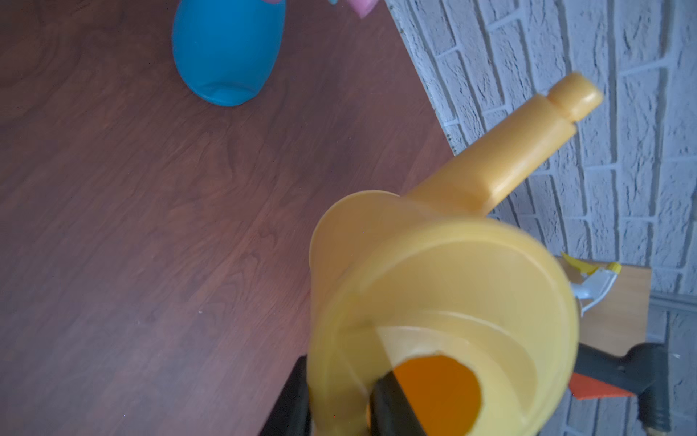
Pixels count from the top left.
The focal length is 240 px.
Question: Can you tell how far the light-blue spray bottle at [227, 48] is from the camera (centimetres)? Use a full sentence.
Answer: The light-blue spray bottle at [227, 48] sits 18.7 centimetres from the camera.

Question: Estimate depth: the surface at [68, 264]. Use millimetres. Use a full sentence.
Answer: The camera is separated from the surface at [68, 264] by 202 millimetres.

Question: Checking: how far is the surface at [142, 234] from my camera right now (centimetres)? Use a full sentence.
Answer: The surface at [142, 234] lies at roughly 23.1 centimetres from the camera.

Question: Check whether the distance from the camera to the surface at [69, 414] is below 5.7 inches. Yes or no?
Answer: no

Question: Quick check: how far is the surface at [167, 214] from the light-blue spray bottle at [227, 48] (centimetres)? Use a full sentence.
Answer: Taking depth into account, the surface at [167, 214] and the light-blue spray bottle at [227, 48] are 15.4 centimetres apart.

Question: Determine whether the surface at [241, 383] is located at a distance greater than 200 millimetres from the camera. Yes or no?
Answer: yes

